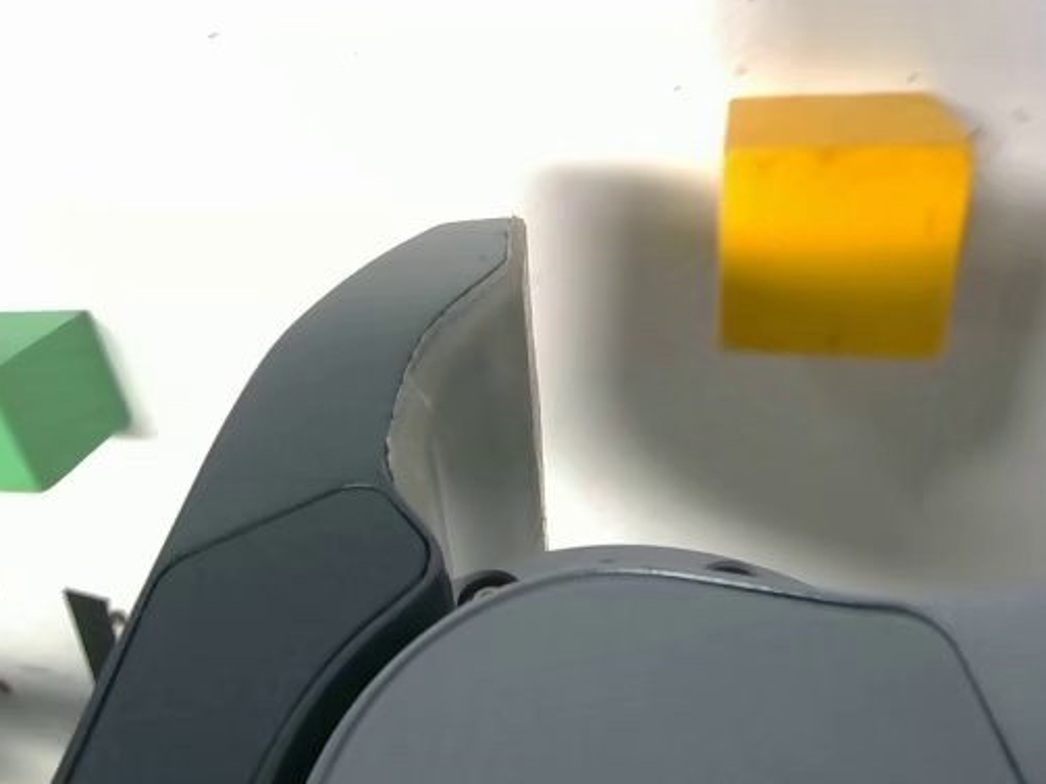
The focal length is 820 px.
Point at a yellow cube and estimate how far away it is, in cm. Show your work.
Location: (841, 221)
Endpoints: (720, 225), (965, 225)
Span in pixels = 965 − 720 = 245 px
Actual span ≈ 4.0 cm
Depth = focal length × actual span / span in pixels = 820 × 4.0 / 245 = 13.4 cm
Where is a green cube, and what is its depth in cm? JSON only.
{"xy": [5, 398], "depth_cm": 21.9}
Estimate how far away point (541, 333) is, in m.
0.21
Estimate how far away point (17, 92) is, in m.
0.22
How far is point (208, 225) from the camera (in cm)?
22.3
